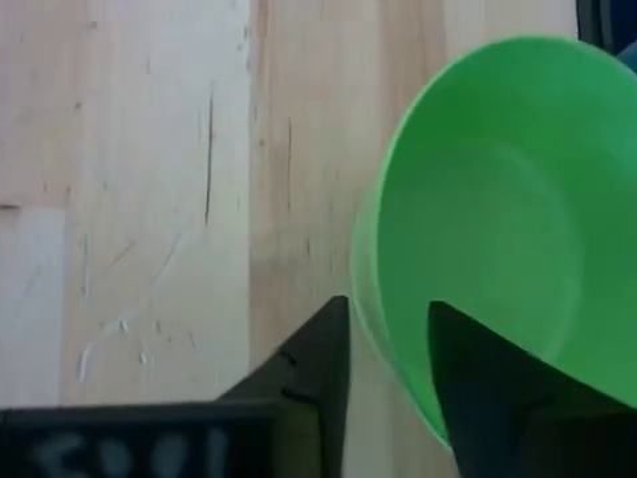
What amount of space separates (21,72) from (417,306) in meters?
0.13

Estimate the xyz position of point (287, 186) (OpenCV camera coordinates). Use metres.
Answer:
(-0.009, -0.016, 0.133)

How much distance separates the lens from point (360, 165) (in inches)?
5.57

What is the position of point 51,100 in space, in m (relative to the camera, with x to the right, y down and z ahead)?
(-0.069, -0.036, 0.117)

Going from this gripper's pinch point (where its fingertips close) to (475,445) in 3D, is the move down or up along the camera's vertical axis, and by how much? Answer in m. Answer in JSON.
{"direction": "down", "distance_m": 0.017}

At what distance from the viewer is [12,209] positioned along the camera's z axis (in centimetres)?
11.1

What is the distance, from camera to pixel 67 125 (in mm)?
117

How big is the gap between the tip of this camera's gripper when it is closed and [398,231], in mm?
38

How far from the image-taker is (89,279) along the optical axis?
115mm

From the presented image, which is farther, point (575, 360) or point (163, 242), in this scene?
point (575, 360)

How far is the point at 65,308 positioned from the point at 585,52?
15.3 centimetres

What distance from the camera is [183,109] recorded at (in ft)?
0.41

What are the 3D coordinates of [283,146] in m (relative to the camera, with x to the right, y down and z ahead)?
(-0.010, -0.028, 0.134)

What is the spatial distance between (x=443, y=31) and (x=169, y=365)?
14.7 cm

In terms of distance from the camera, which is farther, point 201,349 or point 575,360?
point 575,360

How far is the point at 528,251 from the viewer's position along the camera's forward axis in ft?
0.50

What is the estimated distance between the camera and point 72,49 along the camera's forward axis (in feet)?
0.39

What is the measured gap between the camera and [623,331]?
13.4cm

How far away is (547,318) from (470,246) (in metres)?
0.04

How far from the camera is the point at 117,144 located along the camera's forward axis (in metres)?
0.12

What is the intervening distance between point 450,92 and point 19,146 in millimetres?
114

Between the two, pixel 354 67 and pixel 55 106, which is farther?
pixel 354 67

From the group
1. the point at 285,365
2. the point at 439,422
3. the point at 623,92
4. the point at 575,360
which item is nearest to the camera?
the point at 285,365

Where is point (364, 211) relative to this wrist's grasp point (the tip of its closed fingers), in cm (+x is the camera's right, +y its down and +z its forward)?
(-0.5, -2.9, 2.5)

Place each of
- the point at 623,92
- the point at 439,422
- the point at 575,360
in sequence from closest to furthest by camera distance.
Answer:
the point at 439,422
the point at 623,92
the point at 575,360

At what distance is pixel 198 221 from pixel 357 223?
48 millimetres

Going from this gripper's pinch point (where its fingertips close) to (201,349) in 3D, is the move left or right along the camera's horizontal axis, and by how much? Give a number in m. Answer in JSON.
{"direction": "left", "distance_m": 0.052}
